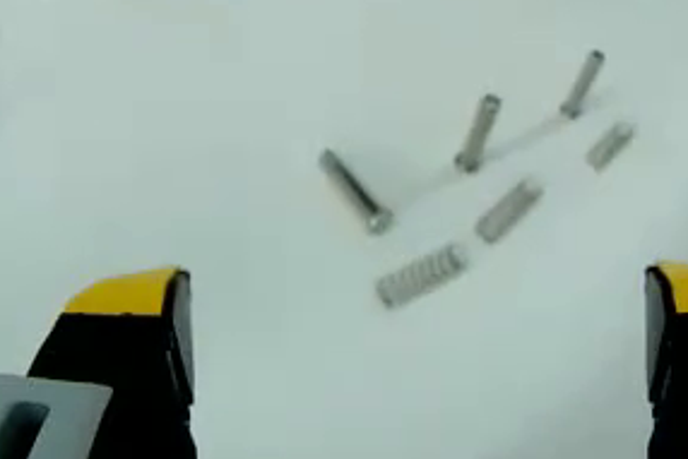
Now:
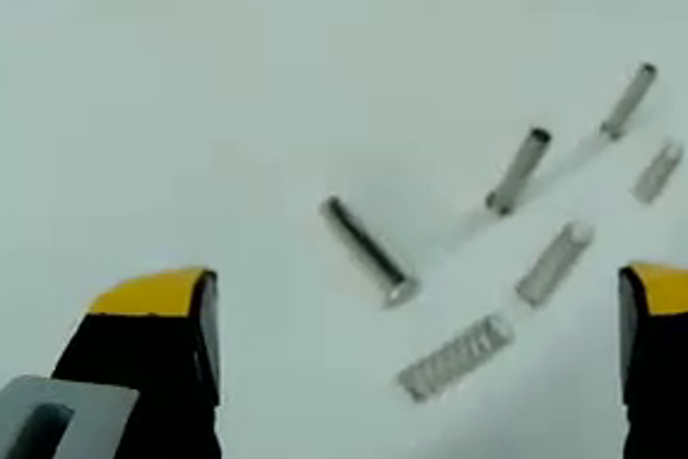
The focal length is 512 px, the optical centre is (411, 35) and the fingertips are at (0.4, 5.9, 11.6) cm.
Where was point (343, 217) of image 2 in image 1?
[336, 162]
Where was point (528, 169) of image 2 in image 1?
[485, 130]
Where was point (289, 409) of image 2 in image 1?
[285, 308]
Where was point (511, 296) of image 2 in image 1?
[470, 232]
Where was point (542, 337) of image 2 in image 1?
[494, 266]
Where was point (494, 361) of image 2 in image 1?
[453, 281]
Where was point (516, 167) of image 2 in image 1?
[475, 129]
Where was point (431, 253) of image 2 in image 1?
[406, 195]
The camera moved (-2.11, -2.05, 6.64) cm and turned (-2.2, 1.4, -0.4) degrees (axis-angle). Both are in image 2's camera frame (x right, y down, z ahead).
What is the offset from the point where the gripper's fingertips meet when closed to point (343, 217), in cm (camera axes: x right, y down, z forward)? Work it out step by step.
Same point in image 1: (336, 162)
Lens distortion: small
Corrected for the turn = (336, 162) rotated by (2.2, -1.4, 0.4) degrees = (323, 141)
Disparity in y = 141 - 217 = -76 px
Pixels from centre = 141 - 35 = 106 px
Depth = (focal length · move down - pixels from centre · move ahead) / disparity = (512 · (-2.05) - 106 · 6.64) / (-76) = (-1049.6 - 703.84) / (-76) = -1753.44 / (-76) = 23.1 cm
Right of the camera ≈ -3.2 cm
Down from the camera ≈ 8.6 cm
Offset = (right, down, depth) - fingertips = (-3.2, 8.6, 23.1) - (0.4, 5.9, 11.6) = (-3.6, 2.7, 11.5) cm
Between the fingers? no
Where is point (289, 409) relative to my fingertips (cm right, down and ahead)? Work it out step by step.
Same point in image 1: (285, 308)
Lens distortion: too large to triangulate
Estimated depth ≈ 15.6 cm
Right of the camera ≈ -4.7 cm
Down from the camera ≈ 14.6 cm
Offset = (right, down, depth) - fingertips = (-4.7, 14.6, 15.6) - (0.4, 5.9, 11.6) = (-5.1, 8.7, 4.0) cm
Between the fingers? no
